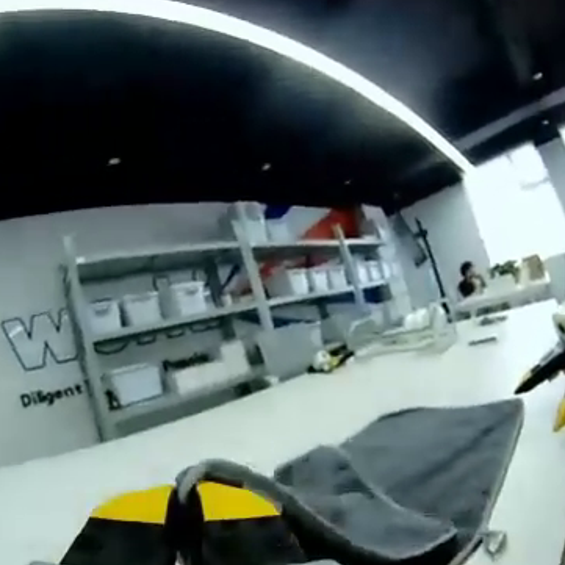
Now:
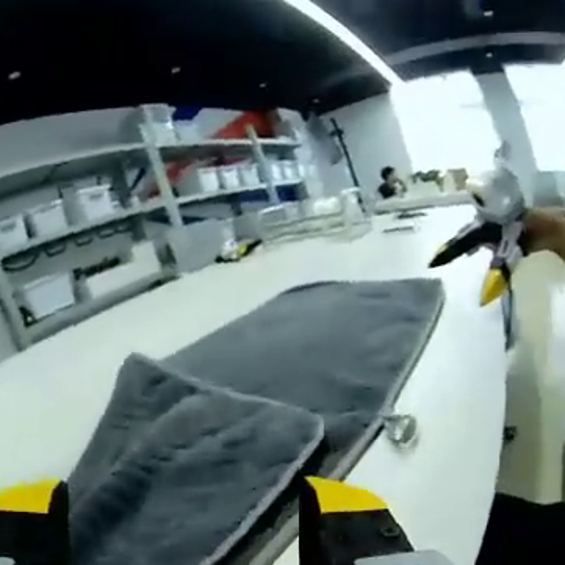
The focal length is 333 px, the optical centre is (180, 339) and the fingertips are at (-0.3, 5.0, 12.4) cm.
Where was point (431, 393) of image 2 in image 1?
[515, 510]
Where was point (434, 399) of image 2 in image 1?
[518, 515]
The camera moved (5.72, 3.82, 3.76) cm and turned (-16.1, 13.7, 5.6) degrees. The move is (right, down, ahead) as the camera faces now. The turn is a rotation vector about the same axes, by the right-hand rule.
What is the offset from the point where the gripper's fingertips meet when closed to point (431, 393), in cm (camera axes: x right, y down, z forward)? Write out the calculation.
Match in image 1: (515, 510)
Lens distortion: too large to triangulate
Depth by eye ≈ 21.7 cm
Right of the camera ≈ 20.9 cm
Down from the camera ≈ 4.6 cm
Offset = (right, down, depth) - fingertips = (20.9, 4.6, 21.7) - (-0.3, 5.0, 12.4) = (21.2, -0.4, 9.3) cm
Would closing now pinch that exact spot? no
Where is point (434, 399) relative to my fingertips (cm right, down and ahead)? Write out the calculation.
Match in image 1: (518, 515)
Lens distortion: too large to triangulate
Depth by eye ≈ 20.9 cm
Right of the camera ≈ 20.6 cm
Down from the camera ≈ 4.9 cm
Offset = (right, down, depth) - fingertips = (20.6, 4.9, 20.9) - (-0.3, 5.0, 12.4) = (20.9, -0.1, 8.5) cm
Would closing now pinch that exact spot? no
